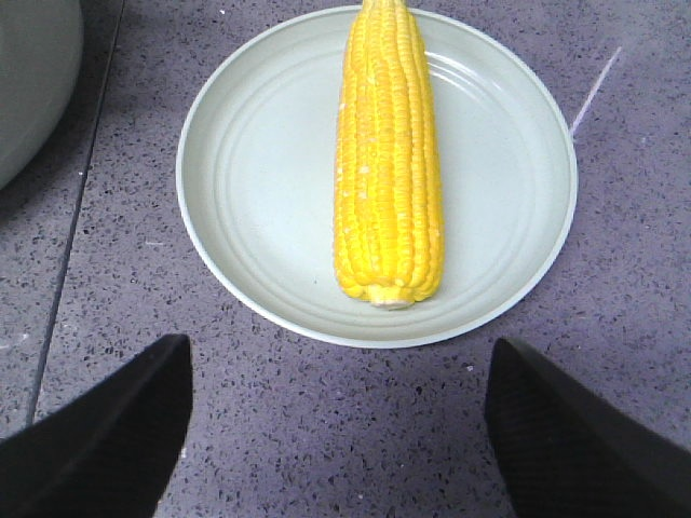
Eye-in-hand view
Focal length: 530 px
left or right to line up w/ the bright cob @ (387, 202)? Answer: right
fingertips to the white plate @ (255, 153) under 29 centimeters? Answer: yes
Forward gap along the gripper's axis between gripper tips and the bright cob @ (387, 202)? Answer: ~118 millimeters
